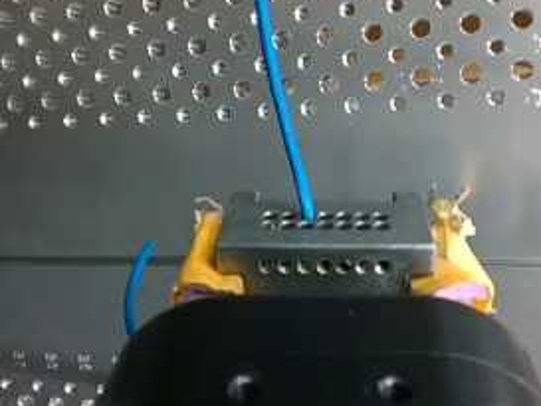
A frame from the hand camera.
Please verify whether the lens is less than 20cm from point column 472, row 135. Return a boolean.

false

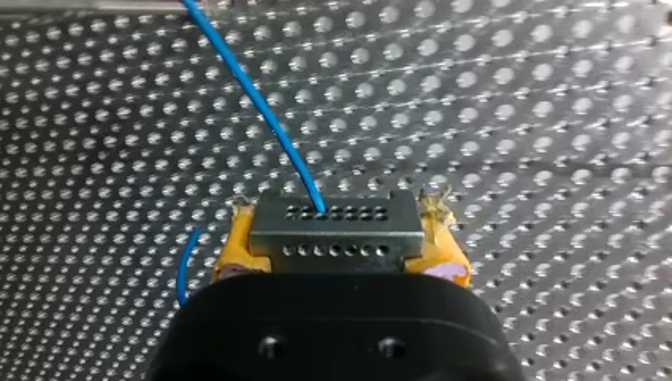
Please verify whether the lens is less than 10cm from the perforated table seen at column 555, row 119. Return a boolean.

false

